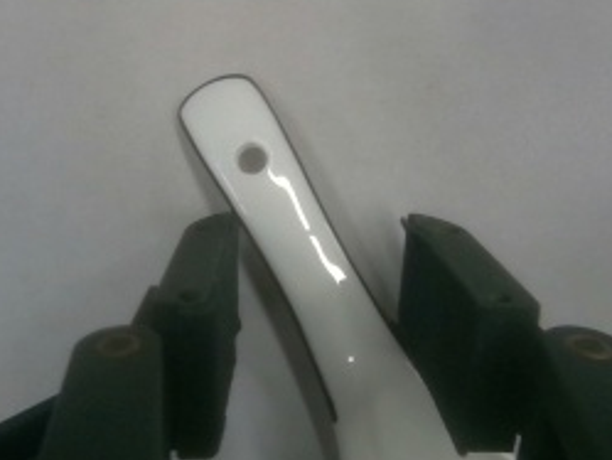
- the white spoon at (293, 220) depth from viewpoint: 10.2 cm
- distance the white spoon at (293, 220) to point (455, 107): 4.6 cm
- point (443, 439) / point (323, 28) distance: 8.4 cm
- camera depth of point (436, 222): 9.1 cm
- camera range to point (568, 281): 12.0 cm
